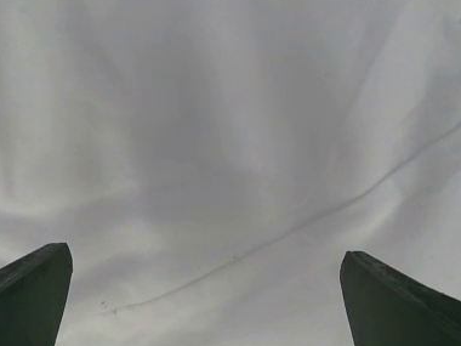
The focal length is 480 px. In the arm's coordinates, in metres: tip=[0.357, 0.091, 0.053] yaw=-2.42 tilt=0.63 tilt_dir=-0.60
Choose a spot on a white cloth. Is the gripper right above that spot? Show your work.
White cloth: pixel (222, 102)
Going straight down, the gripper lands at: (222, 224)
Offset right in the picture ~ 0.000 m
Offset up in the picture ~ 0.047 m
Picture right, in the arm's axes = (cos(yaw), sin(yaw)) = (cos(-2.42), sin(-2.42)) = (-0.751, -0.661)
Picture up, in the arm's axes = (-sin(yaw), cos(yaw)) = (0.661, -0.751)
Move = offset right * picture right + offset up * picture up = 0.000 * (-0.751, -0.661) + 0.047 * (0.661, -0.751) = (0.031, -0.035) m
New position = tip + move = (0.357, 0.091) + (0.031, -0.035) = (0.388, 0.056) m
Distance to move = sqrt(0.031**2 + (-0.035)**2) = 0.047 m
Lined up (within 0.02 m)? 0.047 >= 0.02, so no
